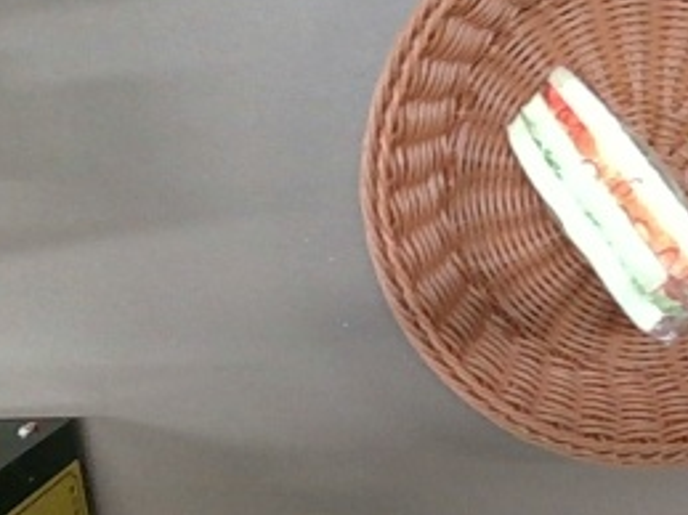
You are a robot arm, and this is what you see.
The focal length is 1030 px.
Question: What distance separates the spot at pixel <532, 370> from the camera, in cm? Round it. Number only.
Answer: 56

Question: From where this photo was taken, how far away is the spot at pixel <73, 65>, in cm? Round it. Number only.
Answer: 62

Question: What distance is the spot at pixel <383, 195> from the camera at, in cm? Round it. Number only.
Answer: 53

